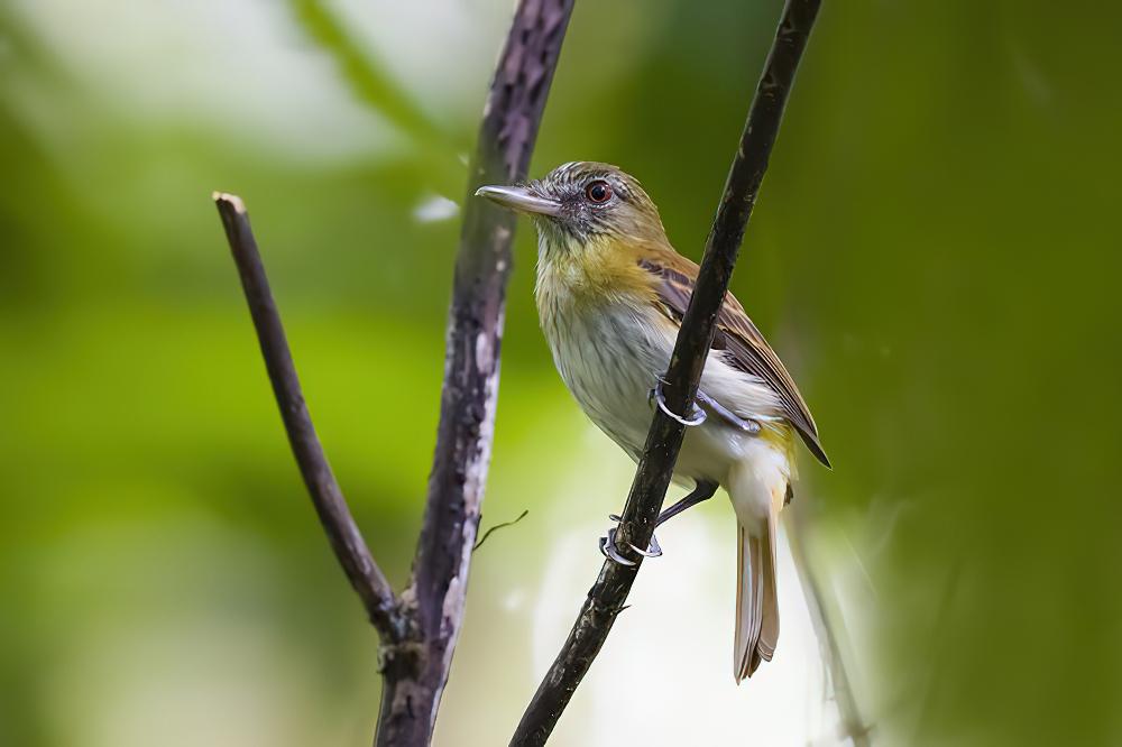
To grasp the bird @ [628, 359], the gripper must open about 5.3 cm.
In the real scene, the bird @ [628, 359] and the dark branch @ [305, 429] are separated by 9.4 cm, point to point.
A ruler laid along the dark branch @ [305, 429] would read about 11.7 cm.
